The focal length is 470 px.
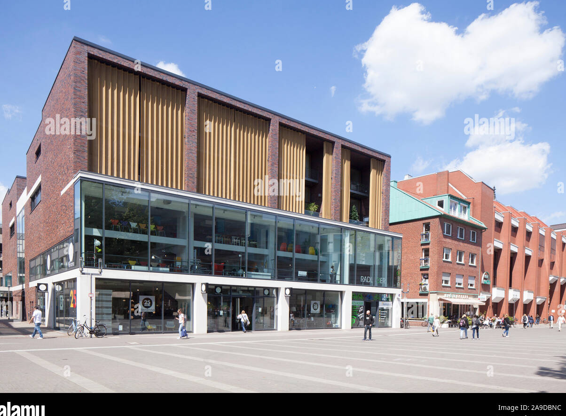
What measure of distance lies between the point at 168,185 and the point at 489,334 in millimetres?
28246

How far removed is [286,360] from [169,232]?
571 inches

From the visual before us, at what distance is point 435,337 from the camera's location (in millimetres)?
32921

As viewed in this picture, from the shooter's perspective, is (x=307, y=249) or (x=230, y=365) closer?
(x=230, y=365)

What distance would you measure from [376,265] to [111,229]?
79.1 ft

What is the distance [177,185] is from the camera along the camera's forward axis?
2963cm

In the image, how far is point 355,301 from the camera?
39640 mm

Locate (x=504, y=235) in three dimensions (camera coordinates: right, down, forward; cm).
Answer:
(2964, 365, 6347)

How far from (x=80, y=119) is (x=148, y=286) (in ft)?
32.7

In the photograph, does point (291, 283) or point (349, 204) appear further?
point (349, 204)

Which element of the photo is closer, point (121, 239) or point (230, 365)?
point (230, 365)

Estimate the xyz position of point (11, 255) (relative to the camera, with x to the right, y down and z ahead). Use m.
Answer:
(-34.65, 6.06, 60.04)

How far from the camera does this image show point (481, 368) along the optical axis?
567 inches

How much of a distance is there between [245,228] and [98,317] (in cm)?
1111

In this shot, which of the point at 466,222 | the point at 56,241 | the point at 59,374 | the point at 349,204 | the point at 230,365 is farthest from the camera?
the point at 466,222

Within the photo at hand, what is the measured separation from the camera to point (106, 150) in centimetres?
2697

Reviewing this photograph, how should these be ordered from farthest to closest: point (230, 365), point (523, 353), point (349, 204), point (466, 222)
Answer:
point (466, 222) → point (349, 204) → point (523, 353) → point (230, 365)

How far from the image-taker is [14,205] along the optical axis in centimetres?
5852

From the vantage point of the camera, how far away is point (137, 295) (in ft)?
85.6

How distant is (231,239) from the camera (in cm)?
3095

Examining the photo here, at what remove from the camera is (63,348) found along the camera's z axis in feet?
61.1

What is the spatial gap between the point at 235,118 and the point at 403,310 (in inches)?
1173

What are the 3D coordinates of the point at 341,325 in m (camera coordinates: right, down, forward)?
(4.79, 9.58, 38.40)
